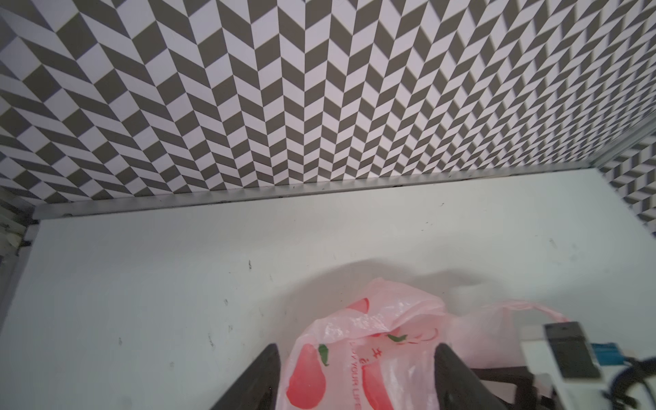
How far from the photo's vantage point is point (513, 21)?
0.268 meters

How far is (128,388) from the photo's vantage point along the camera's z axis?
25.1 cm

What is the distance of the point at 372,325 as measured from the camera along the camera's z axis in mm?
257

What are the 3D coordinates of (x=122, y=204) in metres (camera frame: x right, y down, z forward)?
(-0.334, -0.018, 0.345)

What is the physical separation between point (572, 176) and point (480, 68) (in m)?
0.509

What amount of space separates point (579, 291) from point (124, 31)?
2.375 ft

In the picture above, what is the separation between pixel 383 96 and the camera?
0.308 m

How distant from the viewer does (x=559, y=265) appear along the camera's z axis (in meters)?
0.444

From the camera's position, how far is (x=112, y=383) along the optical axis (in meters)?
0.251

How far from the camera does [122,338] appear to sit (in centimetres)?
27.0

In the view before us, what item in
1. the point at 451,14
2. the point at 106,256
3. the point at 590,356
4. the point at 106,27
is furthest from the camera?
the point at 106,256

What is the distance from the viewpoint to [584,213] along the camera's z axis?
0.536 meters

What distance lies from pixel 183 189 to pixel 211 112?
0.150 m

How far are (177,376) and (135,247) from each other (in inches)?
6.90

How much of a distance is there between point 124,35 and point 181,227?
0.733ft

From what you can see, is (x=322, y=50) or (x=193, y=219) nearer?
(x=322, y=50)

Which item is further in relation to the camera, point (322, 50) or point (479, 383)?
point (322, 50)

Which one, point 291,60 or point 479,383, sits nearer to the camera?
point 479,383

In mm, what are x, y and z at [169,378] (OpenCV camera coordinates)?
(-200, 172, 261)

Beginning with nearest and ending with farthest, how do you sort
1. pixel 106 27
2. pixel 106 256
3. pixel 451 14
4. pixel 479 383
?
pixel 479 383 → pixel 106 27 → pixel 451 14 → pixel 106 256

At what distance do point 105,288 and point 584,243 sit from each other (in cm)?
83.9

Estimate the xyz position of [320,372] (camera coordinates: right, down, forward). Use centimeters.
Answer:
(-2.4, 15.0, 23.7)

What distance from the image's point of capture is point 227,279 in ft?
1.049
